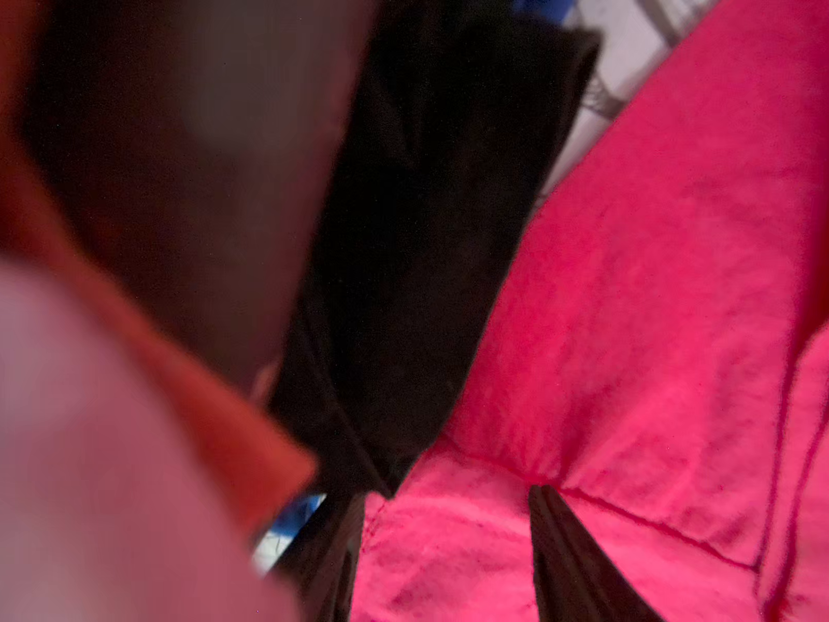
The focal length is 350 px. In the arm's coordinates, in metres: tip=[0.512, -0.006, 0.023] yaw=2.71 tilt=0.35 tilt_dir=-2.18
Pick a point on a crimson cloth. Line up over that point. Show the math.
Crimson cloth: at (716, 374)
Going straight down, the gripper lands at: (448, 495)
Offset right in the picture ≈ 0.075 m
Offset up in the picture ≈ 0.030 m
Picture right, in the arm's axes = (cos(yaw), sin(yaw)) = (cos(2.71), sin(2.71)) = (-0.908, 0.418)
Picture up, in the arm's axes = (-sin(yaw), cos(yaw)) = (-0.418, -0.908)
Move = offset right × picture right + offset up × picture up = 0.075 × (-0.908, 0.418) + 0.030 × (-0.418, -0.908) = (-0.081, 0.004) m
Goal = tip + move = (0.512, -0.006) + (-0.081, 0.004) = (0.431, -0.002) m
Length of the move = √((-0.081)² + 0.004²) = 0.081 m
Lined up before the move (within 0.02 m)? 0.081 ≥ 0.02, so no
